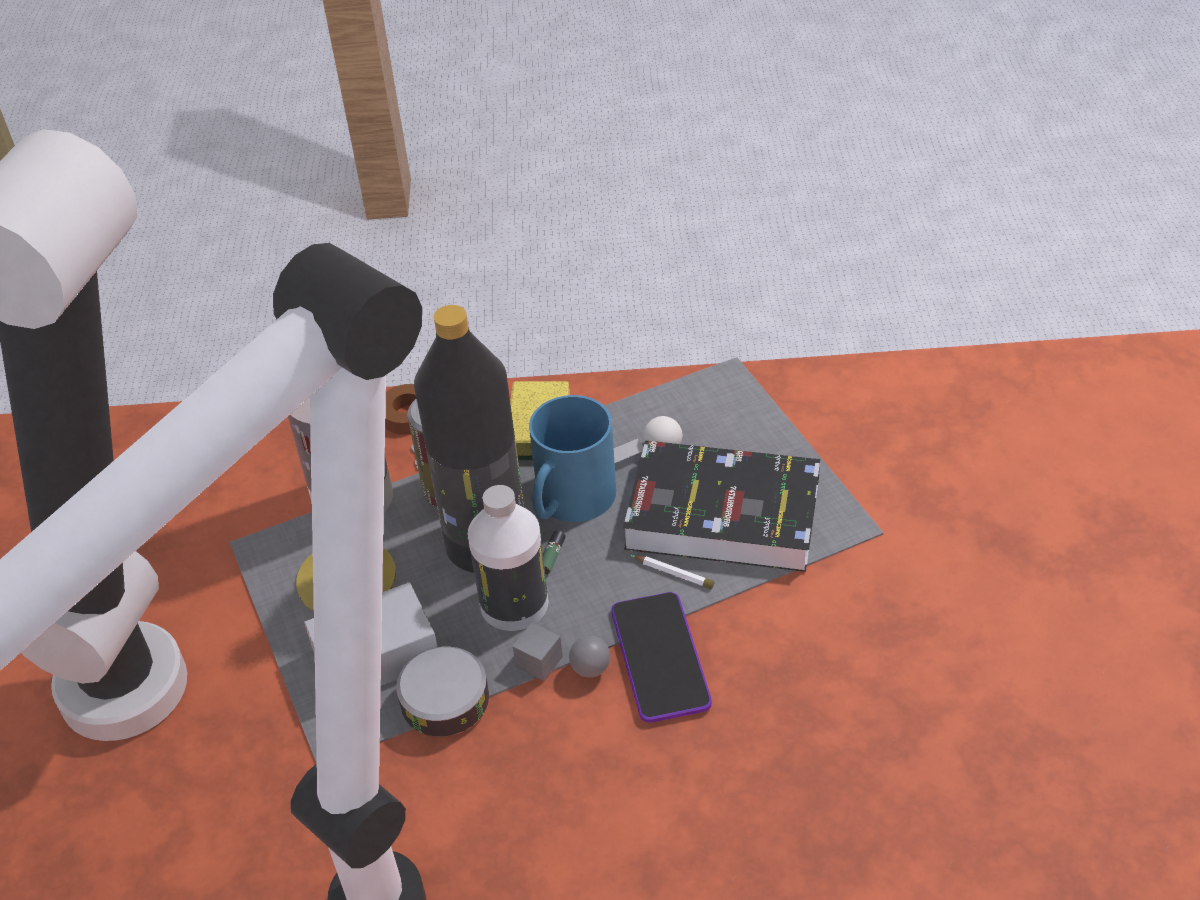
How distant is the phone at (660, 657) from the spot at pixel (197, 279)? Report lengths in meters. 2.09 meters or so.
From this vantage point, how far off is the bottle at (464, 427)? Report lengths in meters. Approximately 1.37 meters.
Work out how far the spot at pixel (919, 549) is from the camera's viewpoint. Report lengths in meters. Approximately 1.52 meters.
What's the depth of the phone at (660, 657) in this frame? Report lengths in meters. 1.42 meters from the camera.
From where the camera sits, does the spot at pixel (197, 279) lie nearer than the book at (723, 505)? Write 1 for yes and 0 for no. 0
